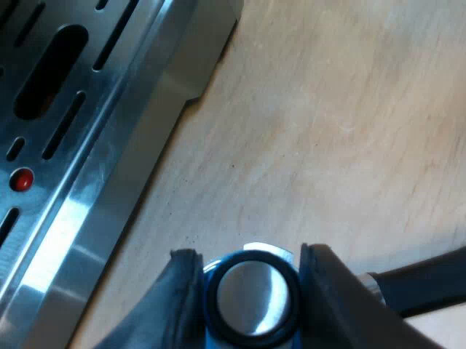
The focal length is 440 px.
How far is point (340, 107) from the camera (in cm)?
25.0
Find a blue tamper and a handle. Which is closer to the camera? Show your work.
Blue tamper: at (250, 305), depth ≈ 10.5 cm
Handle: at (426, 281), depth ≈ 18.6 cm
Depths: 10.5 < 18.6
Closer: blue tamper
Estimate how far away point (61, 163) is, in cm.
19.1
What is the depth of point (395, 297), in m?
0.182
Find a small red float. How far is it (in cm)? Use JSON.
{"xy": [22, 179], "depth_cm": 19.0}
